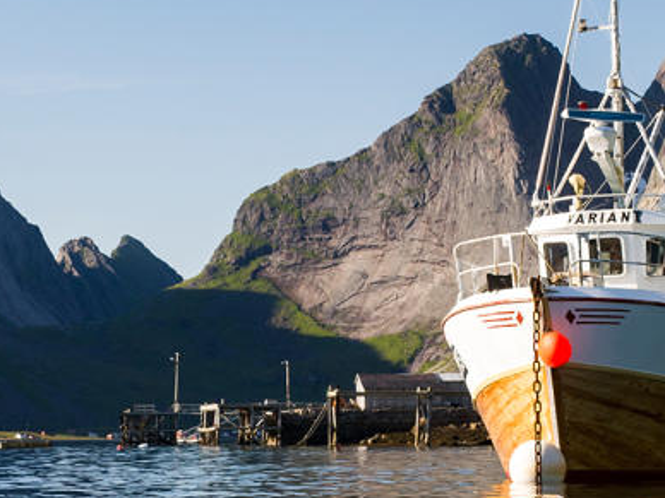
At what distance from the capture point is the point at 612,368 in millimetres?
35520

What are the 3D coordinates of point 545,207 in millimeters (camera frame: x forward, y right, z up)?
(42724, 5795, 1110)

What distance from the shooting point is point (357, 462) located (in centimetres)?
6881

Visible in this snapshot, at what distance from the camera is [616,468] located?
37.0m

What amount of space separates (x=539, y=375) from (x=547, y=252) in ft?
26.3

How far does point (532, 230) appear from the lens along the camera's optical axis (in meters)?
40.6

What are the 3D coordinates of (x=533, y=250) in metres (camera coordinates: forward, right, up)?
(40.32, 5.17, -0.06)

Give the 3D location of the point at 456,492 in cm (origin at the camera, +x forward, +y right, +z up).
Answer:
(3714, 297, -590)

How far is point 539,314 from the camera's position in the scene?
3530 centimetres

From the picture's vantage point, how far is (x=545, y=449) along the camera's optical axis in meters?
36.8

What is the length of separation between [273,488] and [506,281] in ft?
29.0

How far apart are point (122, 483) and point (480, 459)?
74.0ft

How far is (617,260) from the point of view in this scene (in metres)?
40.3

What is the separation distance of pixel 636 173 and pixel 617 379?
1004 centimetres

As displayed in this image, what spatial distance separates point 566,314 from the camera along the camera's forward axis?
116 feet

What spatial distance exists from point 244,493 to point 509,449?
7190 mm

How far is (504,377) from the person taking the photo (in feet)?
122

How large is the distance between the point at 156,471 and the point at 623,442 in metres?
31.2
